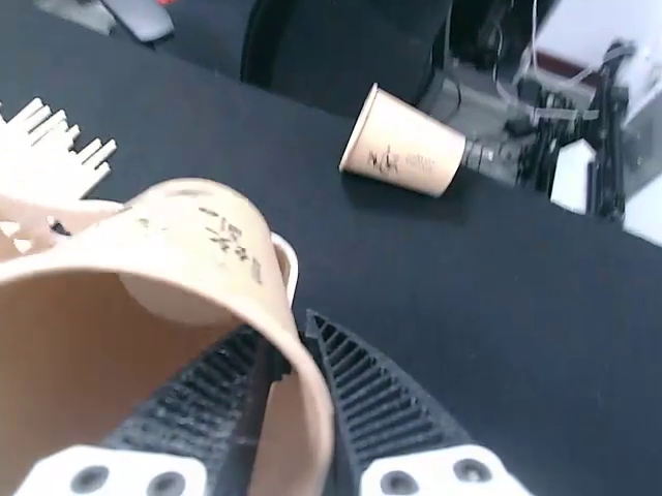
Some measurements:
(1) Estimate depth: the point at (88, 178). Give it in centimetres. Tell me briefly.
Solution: The range from the camera to the point at (88, 178) is 37.6 cm.
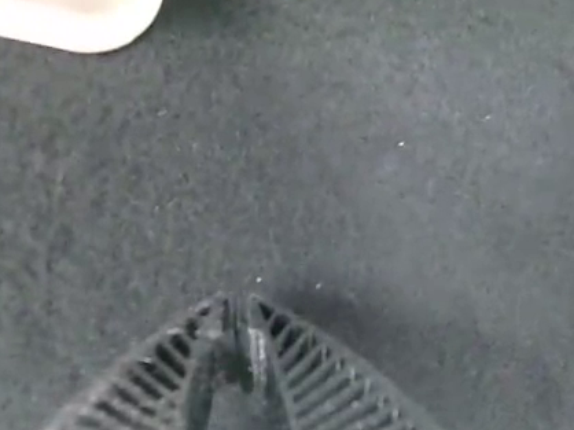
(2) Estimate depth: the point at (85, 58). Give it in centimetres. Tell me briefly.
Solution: The range from the camera to the point at (85, 58) is 15.3 cm.
